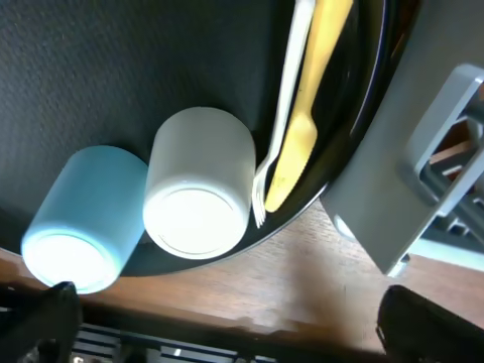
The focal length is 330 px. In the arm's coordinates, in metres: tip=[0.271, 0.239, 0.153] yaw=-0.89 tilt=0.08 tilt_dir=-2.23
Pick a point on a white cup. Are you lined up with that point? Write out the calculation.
White cup: pixel (203, 159)
Where the gripper would land: (227, 146)
Offset right in the image ≈ -0.013 m
Offset up in the image ≈ -0.001 m
Image right, in the arm's axes = (cos(yaw), sin(yaw)) = (cos(-0.89), sin(-0.89)) = (0.629, -0.777)
Image up, in the arm's axes = (-sin(yaw), cos(yaw)) = (0.777, 0.629)
Move = offset right × image right + offset up × image up = -0.013 × (0.629, -0.777) + (-0.001) × (0.777, 0.629) = (-0.009, 0.009) m
New position = tip + move = (0.271, 0.239) + (-0.009, 0.009) = (0.262, 0.248) m
Length of the move = √((-0.009)² + 0.009²) = 0.013 m
Lined up (within 0.02 m)? 0.013 < 0.02, so yes
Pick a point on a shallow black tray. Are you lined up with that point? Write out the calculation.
Shallow black tray: pixel (47, 80)
Where the gripper would land: (227, 146)
Offset right in the image ≈ -0.121 m
Offset up in the image ≈ 0.029 m
Image right, in the arm's axes = (cos(yaw), sin(yaw)) = (cos(-0.89), sin(-0.89)) = (0.629, -0.777)
Image up, in the arm's axes = (-sin(yaw), cos(yaw)) = (0.777, 0.629)
Move = offset right × image right + offset up × image up = -0.121 × (0.629, -0.777) + 0.029 × (0.777, 0.629) = (-0.054, 0.112) m
New position = tip + move = (0.271, 0.239) + (-0.054, 0.112) = (0.217, 0.351) m
Length of the move = √((-0.054)² + 0.112²) = 0.124 m
Lined up (within 0.02 m)? 0.124 ≥ 0.02, so no
